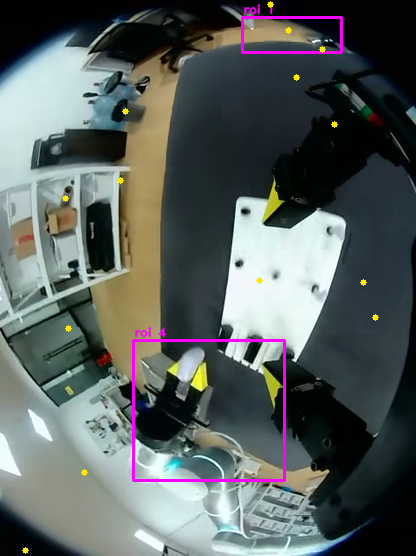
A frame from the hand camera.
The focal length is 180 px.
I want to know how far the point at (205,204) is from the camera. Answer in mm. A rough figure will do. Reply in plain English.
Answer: Depth: 289 mm.
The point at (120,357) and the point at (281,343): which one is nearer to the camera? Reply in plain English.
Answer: It's the point at (281,343).
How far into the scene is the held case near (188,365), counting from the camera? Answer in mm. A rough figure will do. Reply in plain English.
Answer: That's 251 mm.
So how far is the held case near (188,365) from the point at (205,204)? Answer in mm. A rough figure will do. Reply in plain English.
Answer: ~258 mm
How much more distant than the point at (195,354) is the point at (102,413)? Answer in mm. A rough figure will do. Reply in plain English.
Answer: Close to 2887 mm.
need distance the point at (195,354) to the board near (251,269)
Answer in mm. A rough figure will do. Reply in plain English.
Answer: approx 153 mm
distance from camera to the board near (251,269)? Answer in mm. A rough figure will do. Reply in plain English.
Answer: I'd say 273 mm.
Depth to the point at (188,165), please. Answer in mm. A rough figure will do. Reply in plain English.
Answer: I'd estimate 279 mm.
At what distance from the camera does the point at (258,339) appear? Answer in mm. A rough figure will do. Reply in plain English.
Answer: It's roughly 283 mm from the lens.
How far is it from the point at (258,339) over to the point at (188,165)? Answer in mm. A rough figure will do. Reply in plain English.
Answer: Roughly 327 mm in a straight line.
